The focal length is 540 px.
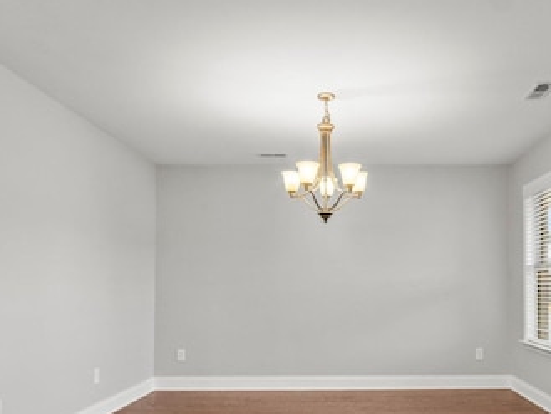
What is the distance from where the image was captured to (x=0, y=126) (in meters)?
3.59

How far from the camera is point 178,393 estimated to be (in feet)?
18.7

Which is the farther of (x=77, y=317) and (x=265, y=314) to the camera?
(x=265, y=314)

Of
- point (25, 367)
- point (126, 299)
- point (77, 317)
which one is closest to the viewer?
point (25, 367)

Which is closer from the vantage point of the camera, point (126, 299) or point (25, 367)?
point (25, 367)

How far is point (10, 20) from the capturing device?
3.04m

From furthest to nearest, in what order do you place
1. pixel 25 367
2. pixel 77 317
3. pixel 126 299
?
pixel 126 299
pixel 77 317
pixel 25 367

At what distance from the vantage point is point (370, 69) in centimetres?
336

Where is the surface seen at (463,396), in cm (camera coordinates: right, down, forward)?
(193, 194, 513)

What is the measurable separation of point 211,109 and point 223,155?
1.43 meters

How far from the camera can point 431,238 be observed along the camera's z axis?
5.82 metres

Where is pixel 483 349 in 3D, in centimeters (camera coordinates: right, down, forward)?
(231, 158, 558)

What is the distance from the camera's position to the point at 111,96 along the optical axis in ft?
13.4

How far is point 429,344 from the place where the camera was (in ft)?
18.5

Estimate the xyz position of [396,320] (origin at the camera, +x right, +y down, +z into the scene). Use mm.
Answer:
(1345, 1266, 5727)

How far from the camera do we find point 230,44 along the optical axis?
3.13 meters

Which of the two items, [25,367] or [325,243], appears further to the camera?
[325,243]

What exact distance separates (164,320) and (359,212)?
2.46 m

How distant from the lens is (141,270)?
5.75 meters

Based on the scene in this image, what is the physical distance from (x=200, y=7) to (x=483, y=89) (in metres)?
1.99

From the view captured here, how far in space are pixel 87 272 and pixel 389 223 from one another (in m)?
3.10

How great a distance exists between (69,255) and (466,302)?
398cm

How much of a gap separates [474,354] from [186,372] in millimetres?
3192
